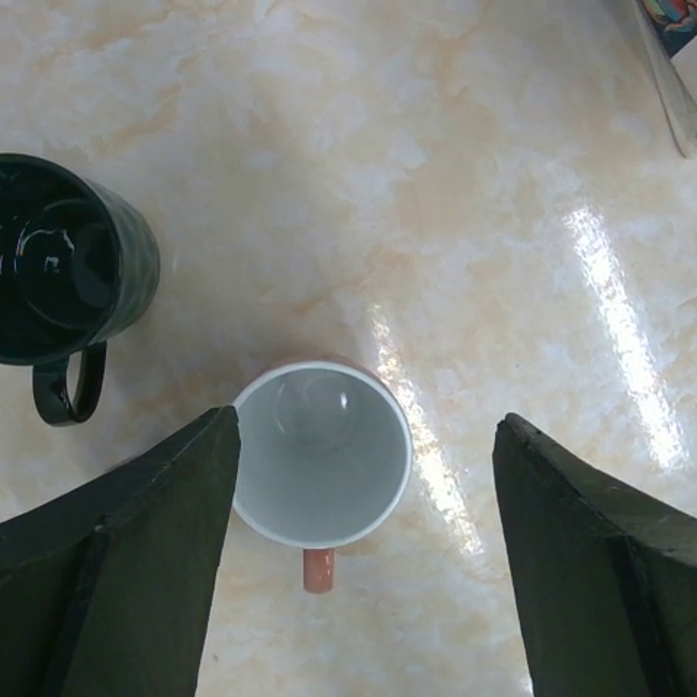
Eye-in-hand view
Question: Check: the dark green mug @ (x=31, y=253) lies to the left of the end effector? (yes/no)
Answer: Yes

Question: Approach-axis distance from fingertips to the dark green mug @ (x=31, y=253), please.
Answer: Approx. 17.5cm

